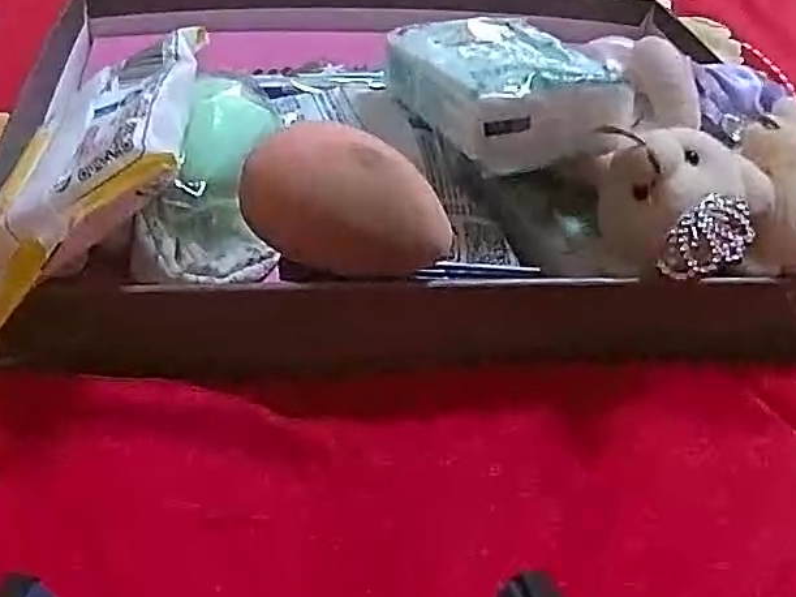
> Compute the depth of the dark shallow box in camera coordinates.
8.1 inches
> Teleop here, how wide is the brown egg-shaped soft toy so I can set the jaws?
1.4 inches
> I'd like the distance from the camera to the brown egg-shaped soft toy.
7.5 inches
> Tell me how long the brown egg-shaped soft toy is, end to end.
2.2 inches
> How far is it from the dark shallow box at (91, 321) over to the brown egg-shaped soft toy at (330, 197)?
2.7 inches
